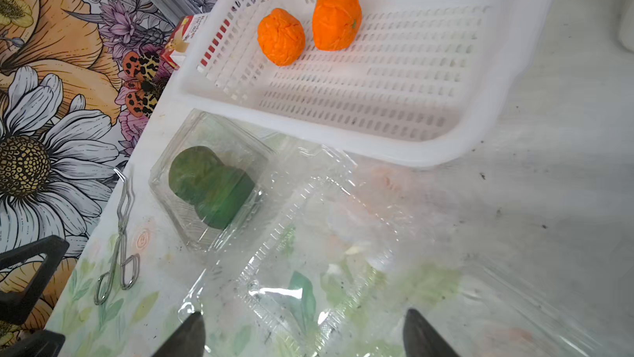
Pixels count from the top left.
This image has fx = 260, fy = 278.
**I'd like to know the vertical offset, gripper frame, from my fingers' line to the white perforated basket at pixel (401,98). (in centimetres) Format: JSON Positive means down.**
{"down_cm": -2.7}

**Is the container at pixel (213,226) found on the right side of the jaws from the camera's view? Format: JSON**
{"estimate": false}

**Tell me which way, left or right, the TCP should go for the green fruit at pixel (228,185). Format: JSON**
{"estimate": "left"}

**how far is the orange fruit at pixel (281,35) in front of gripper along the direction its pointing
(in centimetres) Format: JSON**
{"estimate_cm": 33.3}

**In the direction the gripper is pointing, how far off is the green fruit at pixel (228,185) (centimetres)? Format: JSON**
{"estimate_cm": 19.4}

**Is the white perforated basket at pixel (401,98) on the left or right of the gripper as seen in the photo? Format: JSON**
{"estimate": "right"}

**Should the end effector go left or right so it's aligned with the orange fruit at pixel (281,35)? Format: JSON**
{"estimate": "left"}

